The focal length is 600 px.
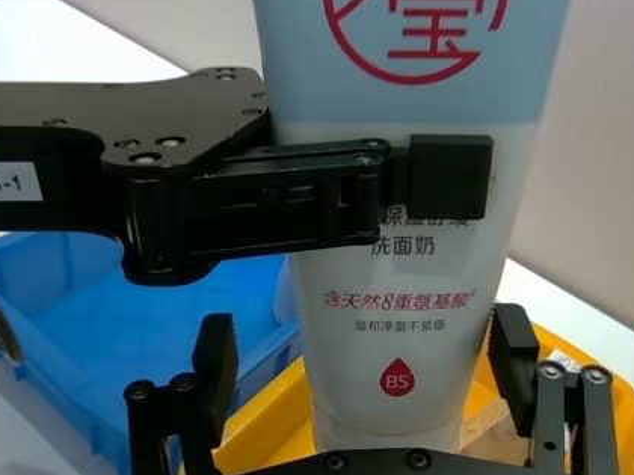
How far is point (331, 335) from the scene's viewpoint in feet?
0.50

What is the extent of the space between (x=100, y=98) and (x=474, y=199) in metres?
0.09

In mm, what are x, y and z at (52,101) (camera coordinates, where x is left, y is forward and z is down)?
(60, 138, -31)

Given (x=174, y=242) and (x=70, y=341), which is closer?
(x=174, y=242)

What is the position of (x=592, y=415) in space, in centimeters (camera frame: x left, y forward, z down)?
(-6.5, 13.4, 4.2)

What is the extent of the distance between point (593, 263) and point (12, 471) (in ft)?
1.63

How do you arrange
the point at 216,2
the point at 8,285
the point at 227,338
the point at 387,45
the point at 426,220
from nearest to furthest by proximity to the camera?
the point at 387,45 < the point at 426,220 < the point at 227,338 < the point at 8,285 < the point at 216,2

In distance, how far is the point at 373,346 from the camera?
0.15 m

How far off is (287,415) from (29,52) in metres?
0.57

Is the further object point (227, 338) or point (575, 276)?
point (575, 276)

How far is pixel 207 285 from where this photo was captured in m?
0.48

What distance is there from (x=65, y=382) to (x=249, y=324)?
16.7 cm

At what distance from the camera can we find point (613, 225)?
52.2cm

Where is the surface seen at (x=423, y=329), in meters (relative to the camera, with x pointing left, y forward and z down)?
(-0.027, 0.146, 0.023)

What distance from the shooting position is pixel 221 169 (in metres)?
0.11

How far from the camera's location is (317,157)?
0.371 feet

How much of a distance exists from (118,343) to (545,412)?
1.119 feet

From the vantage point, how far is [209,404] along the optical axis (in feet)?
0.48

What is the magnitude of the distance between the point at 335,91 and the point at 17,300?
35.4 cm

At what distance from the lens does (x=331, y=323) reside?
0.493ft

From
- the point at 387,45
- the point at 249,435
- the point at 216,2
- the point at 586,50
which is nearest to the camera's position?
the point at 387,45

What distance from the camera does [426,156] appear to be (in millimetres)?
116
